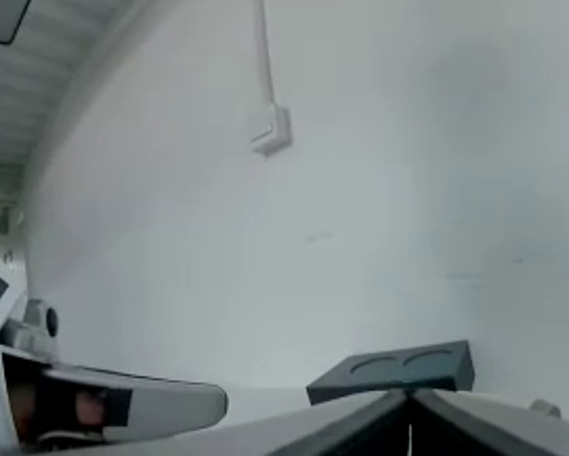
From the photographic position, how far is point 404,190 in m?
0.529

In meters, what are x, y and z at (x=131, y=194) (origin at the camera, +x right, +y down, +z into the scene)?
(-0.547, -0.115, 1.169)

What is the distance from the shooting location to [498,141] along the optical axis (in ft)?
1.381

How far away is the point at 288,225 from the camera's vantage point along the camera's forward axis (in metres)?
0.697

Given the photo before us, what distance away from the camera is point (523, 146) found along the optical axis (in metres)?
0.394

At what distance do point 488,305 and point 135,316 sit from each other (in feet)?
3.729

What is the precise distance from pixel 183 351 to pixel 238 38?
0.894m

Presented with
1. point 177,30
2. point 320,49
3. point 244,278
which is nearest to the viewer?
point 320,49

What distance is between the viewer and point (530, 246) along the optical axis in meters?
0.387

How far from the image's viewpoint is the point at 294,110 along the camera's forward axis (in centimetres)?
69.7

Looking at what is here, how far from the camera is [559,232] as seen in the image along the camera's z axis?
0.357 meters

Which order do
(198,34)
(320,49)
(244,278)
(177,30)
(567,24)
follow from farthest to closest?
(177,30), (198,34), (244,278), (320,49), (567,24)

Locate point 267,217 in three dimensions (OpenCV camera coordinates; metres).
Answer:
(-0.038, -0.023, 0.736)

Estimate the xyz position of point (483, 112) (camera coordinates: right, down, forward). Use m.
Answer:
(0.318, -0.200, 0.437)

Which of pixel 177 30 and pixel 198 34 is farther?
pixel 177 30

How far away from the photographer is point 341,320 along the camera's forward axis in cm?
61.1

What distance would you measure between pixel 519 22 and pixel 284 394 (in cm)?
87.7

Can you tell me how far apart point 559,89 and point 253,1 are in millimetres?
823

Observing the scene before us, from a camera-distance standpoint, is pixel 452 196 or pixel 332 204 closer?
pixel 452 196

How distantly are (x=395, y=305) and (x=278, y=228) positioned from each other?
1.011 feet

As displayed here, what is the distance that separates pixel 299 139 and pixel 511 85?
0.438 meters

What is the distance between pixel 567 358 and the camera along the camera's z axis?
0.339m
